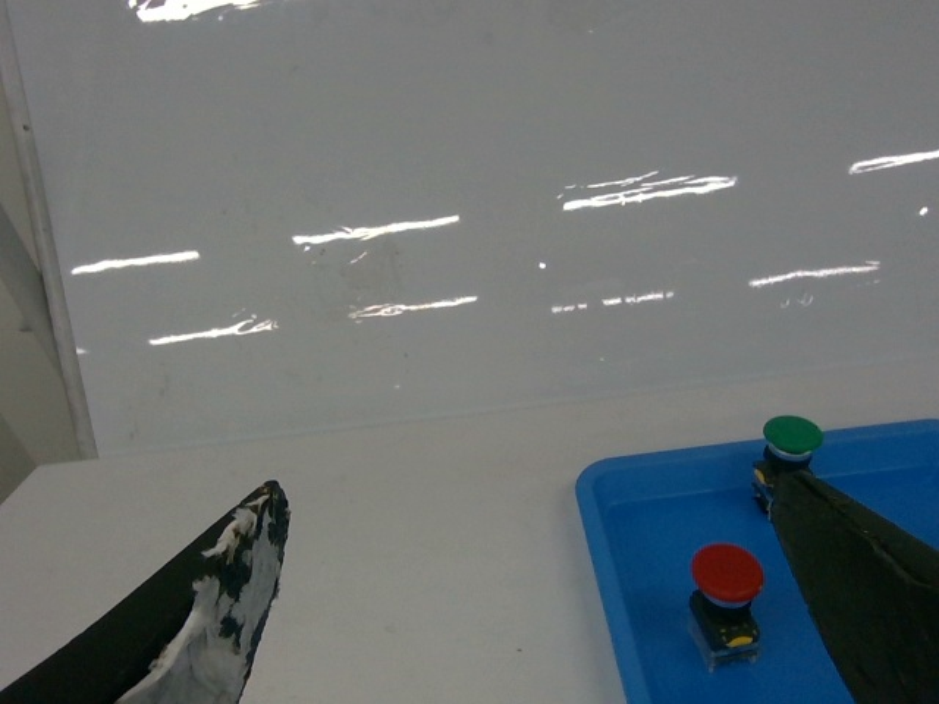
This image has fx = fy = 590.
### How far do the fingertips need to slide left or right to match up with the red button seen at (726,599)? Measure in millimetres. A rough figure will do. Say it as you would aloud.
one hundred twenty-two millimetres to the right

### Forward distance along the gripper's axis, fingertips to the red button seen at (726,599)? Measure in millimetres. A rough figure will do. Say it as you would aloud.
one hundred thirty-three millimetres

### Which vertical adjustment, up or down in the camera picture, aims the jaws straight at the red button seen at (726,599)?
down

